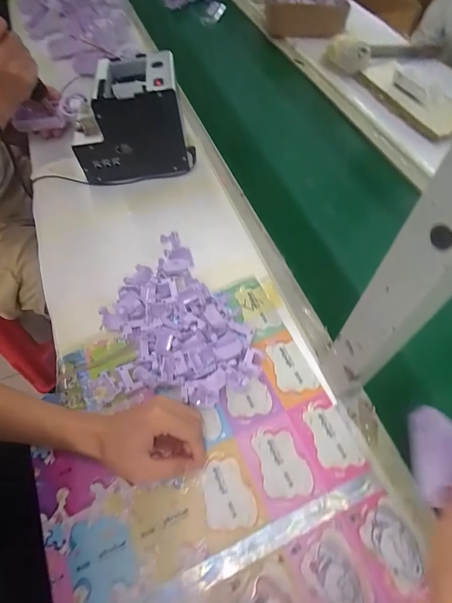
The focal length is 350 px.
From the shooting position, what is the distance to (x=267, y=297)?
0.477 metres

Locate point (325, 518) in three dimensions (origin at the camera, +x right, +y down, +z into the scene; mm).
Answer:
(100, 218, 349)

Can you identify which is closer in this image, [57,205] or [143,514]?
[143,514]

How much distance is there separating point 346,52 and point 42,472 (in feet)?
3.212

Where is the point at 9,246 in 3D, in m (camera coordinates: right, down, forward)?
(-0.466, -0.118, 0.750)

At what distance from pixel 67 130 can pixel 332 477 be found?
0.740 metres

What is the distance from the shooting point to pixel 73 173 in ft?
2.089

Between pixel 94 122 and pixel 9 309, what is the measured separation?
1.438 ft

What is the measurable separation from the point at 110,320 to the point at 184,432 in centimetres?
19.4

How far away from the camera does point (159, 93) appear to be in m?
0.517

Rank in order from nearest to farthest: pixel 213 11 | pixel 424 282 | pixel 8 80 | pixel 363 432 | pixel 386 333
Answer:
pixel 424 282
pixel 386 333
pixel 363 432
pixel 8 80
pixel 213 11

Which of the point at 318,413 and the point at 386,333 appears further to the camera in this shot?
the point at 318,413

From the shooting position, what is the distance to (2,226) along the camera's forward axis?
0.786 metres

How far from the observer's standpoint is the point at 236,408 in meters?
0.408

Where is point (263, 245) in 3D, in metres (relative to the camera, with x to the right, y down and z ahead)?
(0.061, -0.090, 0.561)

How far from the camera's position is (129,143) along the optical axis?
0.572m

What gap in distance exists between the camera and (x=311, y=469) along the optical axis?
37.3cm

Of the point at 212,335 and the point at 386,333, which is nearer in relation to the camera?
the point at 386,333

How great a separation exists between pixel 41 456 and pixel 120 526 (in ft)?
0.405

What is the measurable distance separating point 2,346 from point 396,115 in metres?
1.136

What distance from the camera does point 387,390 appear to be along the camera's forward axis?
64.1 centimetres

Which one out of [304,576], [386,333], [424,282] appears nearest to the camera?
[424,282]

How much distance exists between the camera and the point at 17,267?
729 mm
